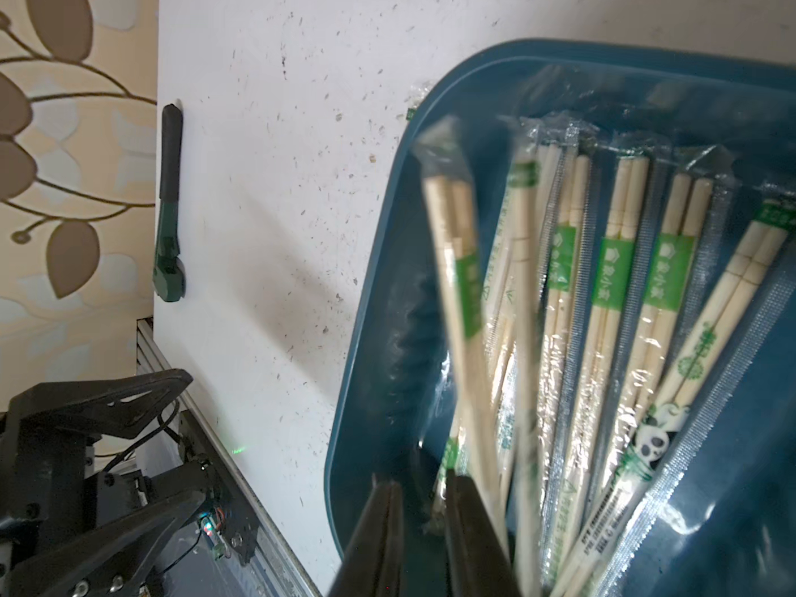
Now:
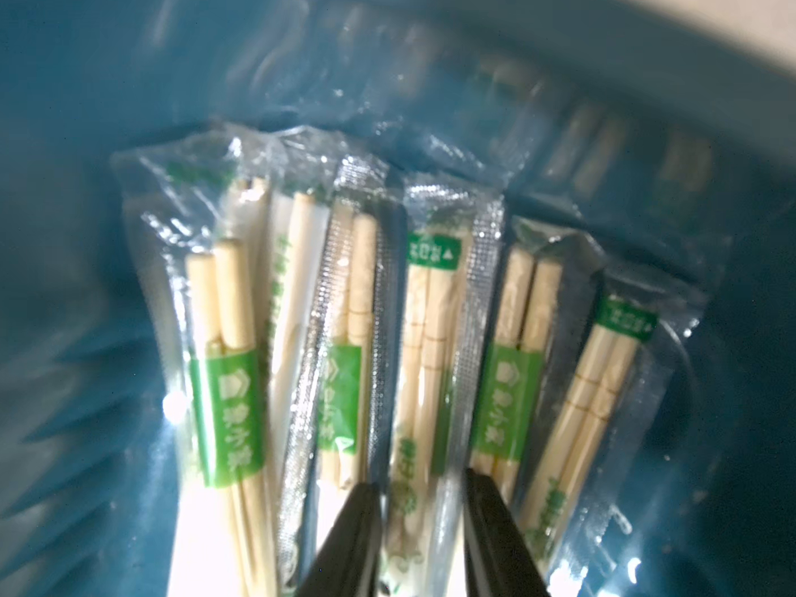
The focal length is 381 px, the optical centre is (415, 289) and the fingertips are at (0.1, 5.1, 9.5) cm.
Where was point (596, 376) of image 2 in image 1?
[750, 253]
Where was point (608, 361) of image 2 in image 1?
[760, 244]
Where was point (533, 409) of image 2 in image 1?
[689, 275]
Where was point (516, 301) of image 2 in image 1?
[677, 205]
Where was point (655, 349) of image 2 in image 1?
out of view
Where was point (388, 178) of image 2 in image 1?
[599, 133]
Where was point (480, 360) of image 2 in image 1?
[649, 244]
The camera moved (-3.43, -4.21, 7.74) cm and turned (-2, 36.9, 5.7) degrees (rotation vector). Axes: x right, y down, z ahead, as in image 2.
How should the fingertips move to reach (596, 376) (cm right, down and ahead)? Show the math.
Same point in image 1: (750, 253)
Lens distortion: small
With the camera's turn undone = (750, 253) rotated by (2, -36.9, -5.7) degrees = (441, 235)
Shift in x = 441 − 596 = -155 px
Pixels from centre = 441 − 415 = 26 px
Depth = (focal length × move right − pixels from centre × move ahead) ÷ shift = (381 × (-3.43) − 26 × 7.74) ÷ (-155) = (-1306.83 − 201.24) ÷ (-155) = -1508.07 ÷ (-155) = 9.7 cm
Right of the camera = (x − centre x) × depth ÷ focal length = (596 − 415) × 9.7 ÷ 381 = 4.6 cm
Down from the camera = (y − centre y) × depth ÷ focal length = (376 − 289) × 9.7 ÷ 381 = 2.2 cm
Offset = (right, down, depth) − fingertips = (4.6, 2.2, 9.7) − (0.1, 5.1, 9.5) = (4.5, -2.9, 0.2) cm
Is that point where the fingertips would close? no
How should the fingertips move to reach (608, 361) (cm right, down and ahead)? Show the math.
Same point in image 1: (760, 244)
Lens distortion: small
With the camera's turn undone = (760, 244) rotated by (2, -36.9, -5.7) degrees = (446, 228)
Shift in x = 446 − 608 = -162 px
Pixels from centre = 446 − 415 = 31 px
Depth = (focal length × move right − pixels from centre × move ahead) ÷ shift = (381 × (-3.43) − 31 × 7.74) ÷ (-162) = (-1306.83 − 239.94) ÷ (-162) = -1546.77 ÷ (-162) = 9.5 cm
Right of the camera = (x − centre x) × depth ÷ focal length = (608 − 415) × 9.5 ÷ 381 = 4.8 cm
Down from the camera = (y − centre y) × depth ÷ focal length = (361 − 289) × 9.5 ÷ 381 = 1.8 cm
Offset = (right, down, depth) − fingertips = (4.8, 1.8, 9.5) − (0.1, 5.1, 9.5) = (4.7, -3.3, 0.0) cm
Is that point where the fingertips would close? no
